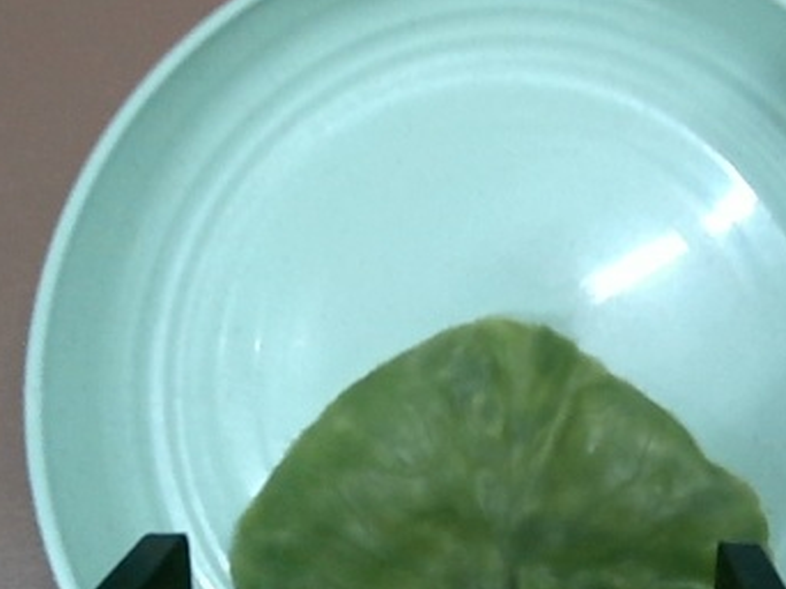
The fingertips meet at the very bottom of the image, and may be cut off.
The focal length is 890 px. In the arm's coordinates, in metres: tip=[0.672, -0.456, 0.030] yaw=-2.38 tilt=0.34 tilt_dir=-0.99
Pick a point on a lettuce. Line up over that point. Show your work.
Lettuce: pixel (492, 569)
Spot straight below the gripper: (455, 571)
Error right in the picture: about 0.008 m
Error up in the picture: about 0.000 m
Picture right, in the arm's axes = (cos(yaw), sin(yaw)) = (cos(-2.38), sin(-2.38)) = (-0.724, -0.690)
Picture up, in the arm's axes = (-sin(yaw), cos(yaw)) = (0.690, -0.724)
Move = error right * picture right + error up * picture up = 0.008 * (-0.724, -0.690) + 0.000 * (0.690, -0.724) = (-0.006, -0.006) m
New position = tip + move = (0.672, -0.456) + (-0.006, -0.006) = (0.666, -0.462) m
Length of the move = sqrt((-0.006)^2 + (-0.006)^2) = 0.008 m
Lined up to begin with (within 0.02 m)? 0.008 < 0.02, so yes
